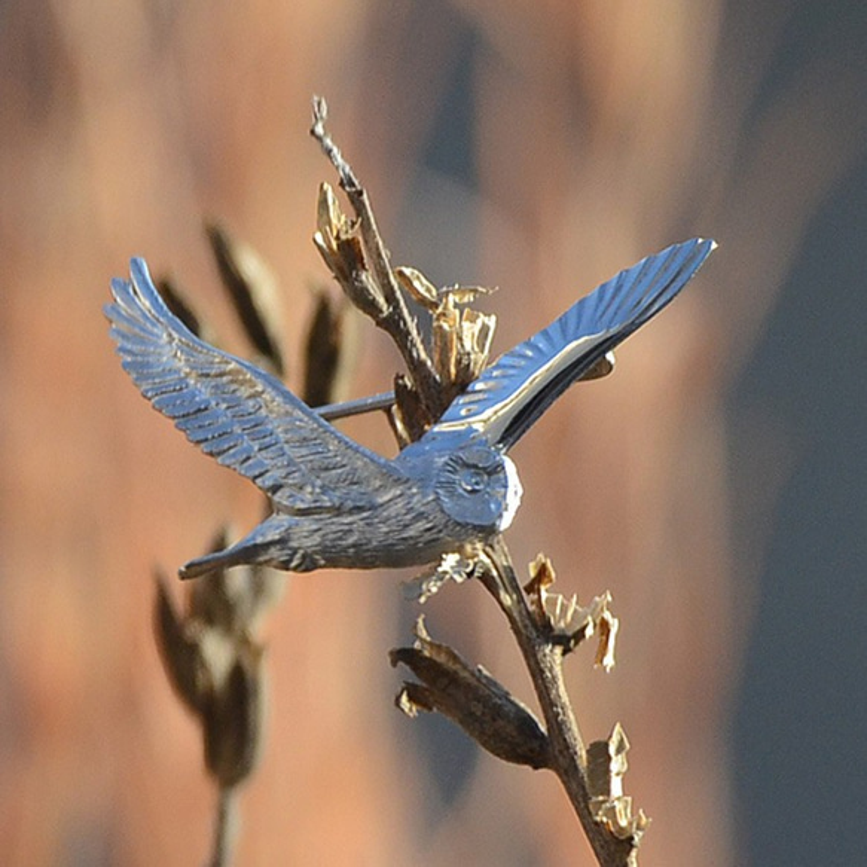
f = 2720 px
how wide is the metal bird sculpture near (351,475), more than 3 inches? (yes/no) No
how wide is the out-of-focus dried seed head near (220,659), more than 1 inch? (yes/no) No
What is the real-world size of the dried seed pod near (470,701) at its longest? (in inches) 0.7 inches
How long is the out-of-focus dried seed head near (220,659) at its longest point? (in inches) 1.2 inches
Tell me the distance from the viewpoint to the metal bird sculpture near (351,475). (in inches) 9.6 inches
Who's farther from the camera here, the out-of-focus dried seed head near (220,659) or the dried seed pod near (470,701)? The out-of-focus dried seed head
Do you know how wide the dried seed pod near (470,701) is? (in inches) 0.2 inches
